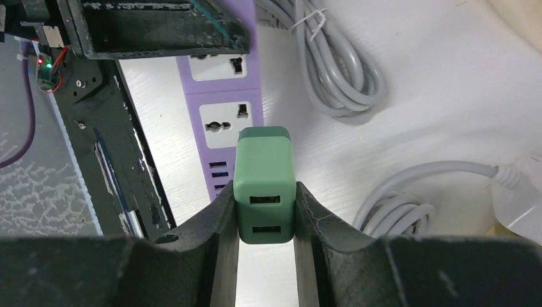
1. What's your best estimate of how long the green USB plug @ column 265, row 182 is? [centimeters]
5.5 centimeters
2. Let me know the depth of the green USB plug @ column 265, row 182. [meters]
0.112 meters
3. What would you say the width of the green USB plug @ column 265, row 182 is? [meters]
0.025 meters
